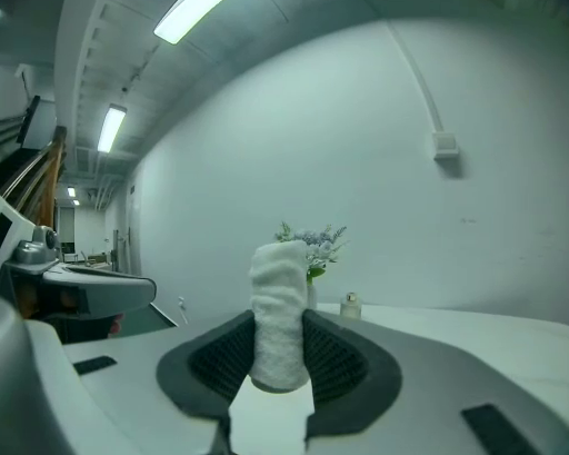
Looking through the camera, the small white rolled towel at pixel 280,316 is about 10 cm away.
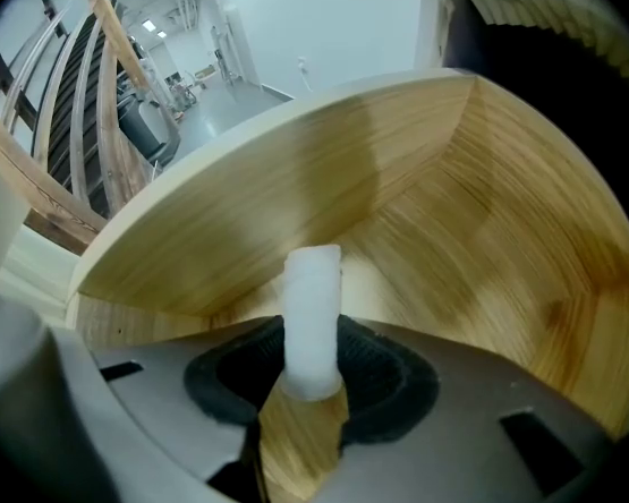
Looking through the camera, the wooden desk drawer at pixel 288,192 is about 7 cm away.
